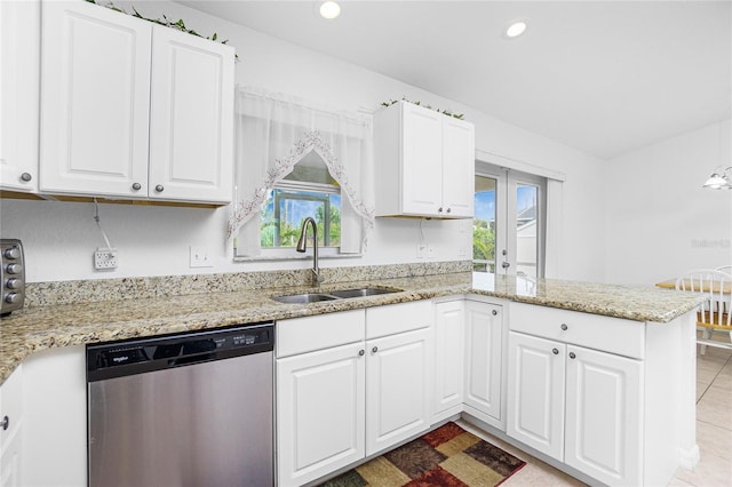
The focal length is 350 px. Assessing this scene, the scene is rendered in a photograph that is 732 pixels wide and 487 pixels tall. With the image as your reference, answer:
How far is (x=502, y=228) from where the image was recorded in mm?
3711

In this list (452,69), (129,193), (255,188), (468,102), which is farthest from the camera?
(468,102)

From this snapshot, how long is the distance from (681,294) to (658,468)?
87cm

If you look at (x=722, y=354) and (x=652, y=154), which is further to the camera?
(x=652, y=154)

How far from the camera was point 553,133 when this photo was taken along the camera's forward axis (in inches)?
156

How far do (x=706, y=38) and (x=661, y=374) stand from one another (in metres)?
2.61

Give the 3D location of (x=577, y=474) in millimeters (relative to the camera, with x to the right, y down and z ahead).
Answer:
(1011, 1110, 1679)

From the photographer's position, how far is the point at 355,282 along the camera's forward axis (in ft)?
7.75

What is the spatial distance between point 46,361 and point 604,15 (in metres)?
3.32

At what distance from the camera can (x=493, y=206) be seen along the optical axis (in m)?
3.69

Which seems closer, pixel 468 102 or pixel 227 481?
pixel 227 481

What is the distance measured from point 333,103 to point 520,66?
4.93ft

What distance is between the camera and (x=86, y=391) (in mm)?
1115

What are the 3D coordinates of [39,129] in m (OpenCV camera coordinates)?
(-1.18, -0.41, 1.27)

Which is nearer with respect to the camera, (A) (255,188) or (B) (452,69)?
(A) (255,188)

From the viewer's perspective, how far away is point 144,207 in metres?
1.72

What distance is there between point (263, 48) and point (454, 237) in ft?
6.81

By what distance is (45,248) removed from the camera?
1511mm

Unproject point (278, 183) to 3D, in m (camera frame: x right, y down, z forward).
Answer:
(-0.54, -0.37, 2.17)

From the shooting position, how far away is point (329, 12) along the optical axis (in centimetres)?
200

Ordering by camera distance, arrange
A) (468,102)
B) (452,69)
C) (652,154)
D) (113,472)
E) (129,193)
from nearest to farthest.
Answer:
(113,472) < (129,193) < (452,69) < (468,102) < (652,154)

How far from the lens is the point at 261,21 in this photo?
201cm

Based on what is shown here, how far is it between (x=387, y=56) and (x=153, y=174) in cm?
176
